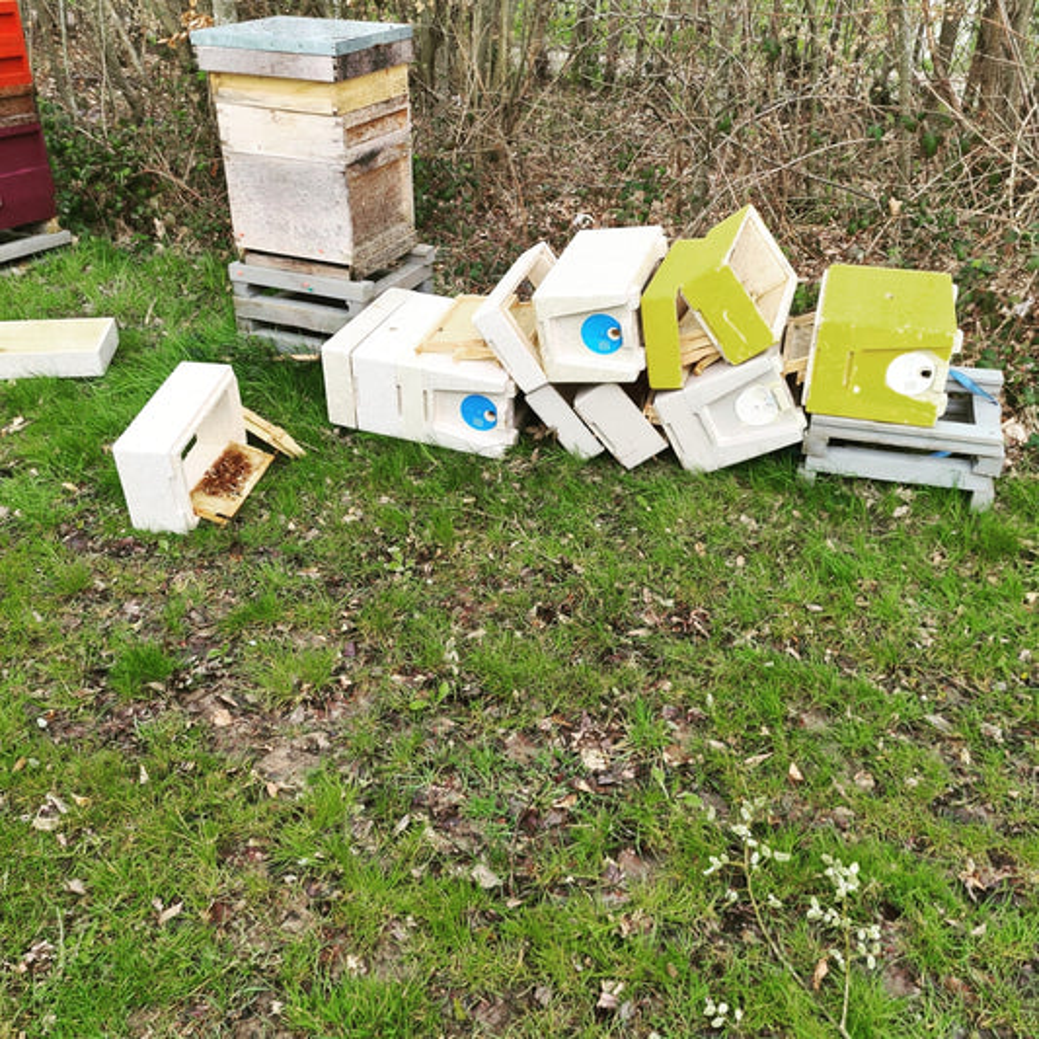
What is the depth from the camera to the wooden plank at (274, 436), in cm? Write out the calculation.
Edges: (242, 413), (305, 455)
Real size across the line of sight ~ 37.6 cm
Size in the image = sqrt((305 - 242)**2 + (455 - 413)**2) = 76 px
Focal length ~ 1000 px
Depth = focal length * real size / size in the image = 1000 * 37.6 / 76 = 494.7 cm
